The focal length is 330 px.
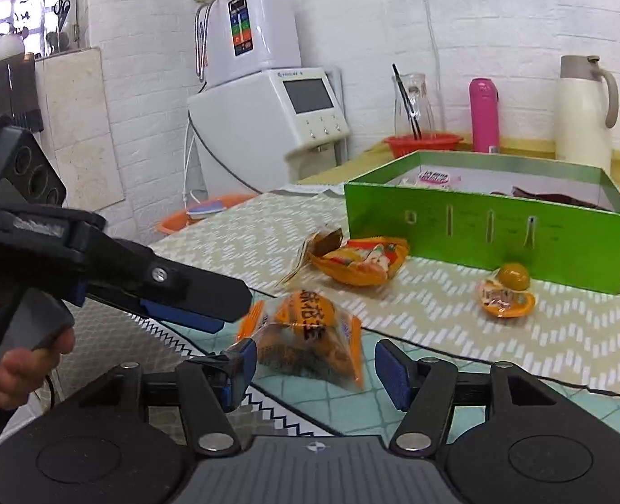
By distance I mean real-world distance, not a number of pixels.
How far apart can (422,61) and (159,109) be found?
33.12 inches

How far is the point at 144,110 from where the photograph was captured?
3.139 ft

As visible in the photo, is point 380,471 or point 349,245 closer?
point 380,471

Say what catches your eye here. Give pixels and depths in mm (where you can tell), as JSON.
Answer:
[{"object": "orange packet", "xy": [361, 259], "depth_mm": 264}, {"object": "green box", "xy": [497, 244], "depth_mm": 254}, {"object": "white appliance", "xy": [271, 117], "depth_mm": 799}, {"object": "orange-and-clear snack packet", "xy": [312, 338]}]

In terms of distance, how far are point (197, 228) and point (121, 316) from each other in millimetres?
244

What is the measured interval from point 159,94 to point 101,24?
0.35 metres

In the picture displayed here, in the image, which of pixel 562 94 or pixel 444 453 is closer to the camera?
pixel 444 453

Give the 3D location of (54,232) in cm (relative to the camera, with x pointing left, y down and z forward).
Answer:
(8.9, -0.7, 9.3)

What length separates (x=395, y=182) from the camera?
423mm

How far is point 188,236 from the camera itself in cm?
48.7

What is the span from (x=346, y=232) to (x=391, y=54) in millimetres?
643

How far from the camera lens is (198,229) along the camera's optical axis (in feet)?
1.70

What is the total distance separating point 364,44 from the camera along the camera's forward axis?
797 millimetres

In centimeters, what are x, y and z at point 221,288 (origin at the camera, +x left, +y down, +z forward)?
(3.5, 1.5, 13.1)

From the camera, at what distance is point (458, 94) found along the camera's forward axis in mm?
703

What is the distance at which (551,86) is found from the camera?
0.54 meters

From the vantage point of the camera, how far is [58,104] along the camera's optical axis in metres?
0.73

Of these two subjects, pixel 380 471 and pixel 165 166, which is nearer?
pixel 380 471
